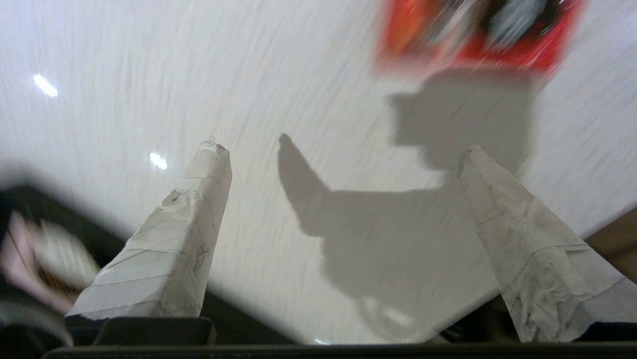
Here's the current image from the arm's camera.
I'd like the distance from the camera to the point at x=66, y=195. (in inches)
8.3 inches.
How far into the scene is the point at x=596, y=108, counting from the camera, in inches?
5.5 inches.
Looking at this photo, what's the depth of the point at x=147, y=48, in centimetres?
15.7 centimetres.
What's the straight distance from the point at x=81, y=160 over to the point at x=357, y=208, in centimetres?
17.2 centimetres.
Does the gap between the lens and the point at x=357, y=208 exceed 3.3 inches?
Yep.
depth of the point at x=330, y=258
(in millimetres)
202 millimetres.
